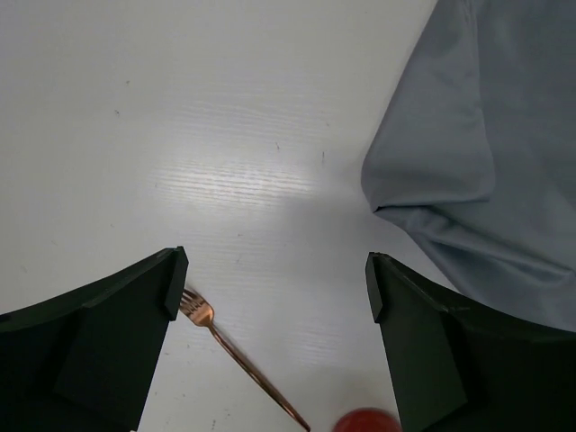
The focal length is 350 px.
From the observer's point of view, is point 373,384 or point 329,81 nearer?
point 329,81

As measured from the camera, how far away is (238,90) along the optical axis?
343 millimetres

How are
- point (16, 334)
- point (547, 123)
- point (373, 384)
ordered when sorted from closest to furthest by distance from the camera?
point (16, 334) → point (547, 123) → point (373, 384)

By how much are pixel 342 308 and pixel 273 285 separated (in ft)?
0.24

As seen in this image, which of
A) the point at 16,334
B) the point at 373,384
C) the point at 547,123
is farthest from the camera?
the point at 373,384

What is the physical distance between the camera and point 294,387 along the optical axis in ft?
1.22

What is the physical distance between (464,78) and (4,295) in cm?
52.8

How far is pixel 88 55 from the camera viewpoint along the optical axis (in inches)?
13.93

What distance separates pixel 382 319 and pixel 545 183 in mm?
285

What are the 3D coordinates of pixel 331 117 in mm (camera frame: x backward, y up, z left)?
(-338, 97, -42)

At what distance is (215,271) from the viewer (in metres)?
0.36

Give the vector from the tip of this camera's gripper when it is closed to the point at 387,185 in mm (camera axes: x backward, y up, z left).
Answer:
(-188, 49, -101)

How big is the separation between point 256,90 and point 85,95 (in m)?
0.18

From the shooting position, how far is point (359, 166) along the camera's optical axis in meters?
0.34

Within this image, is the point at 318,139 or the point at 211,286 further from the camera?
the point at 211,286

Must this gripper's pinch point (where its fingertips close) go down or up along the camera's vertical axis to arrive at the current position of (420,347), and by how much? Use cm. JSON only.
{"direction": "down", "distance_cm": 1.8}

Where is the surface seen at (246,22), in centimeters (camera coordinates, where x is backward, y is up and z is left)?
(-33.6, 18.9, 4.0)

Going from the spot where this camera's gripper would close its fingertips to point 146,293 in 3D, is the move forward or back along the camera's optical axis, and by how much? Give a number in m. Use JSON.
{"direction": "back", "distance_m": 0.032}

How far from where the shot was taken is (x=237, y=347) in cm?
37.2

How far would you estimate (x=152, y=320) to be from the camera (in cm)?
12.3

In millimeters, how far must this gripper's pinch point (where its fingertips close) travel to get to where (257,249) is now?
211

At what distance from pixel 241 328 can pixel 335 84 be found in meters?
0.26

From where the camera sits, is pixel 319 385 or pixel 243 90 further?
pixel 319 385

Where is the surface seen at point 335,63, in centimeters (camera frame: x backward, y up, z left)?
(-33.2, 14.7, -4.5)

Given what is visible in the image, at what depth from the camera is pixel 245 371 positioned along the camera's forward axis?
0.37m

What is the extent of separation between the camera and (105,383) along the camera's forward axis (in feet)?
0.30

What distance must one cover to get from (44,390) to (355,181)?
0.30 metres
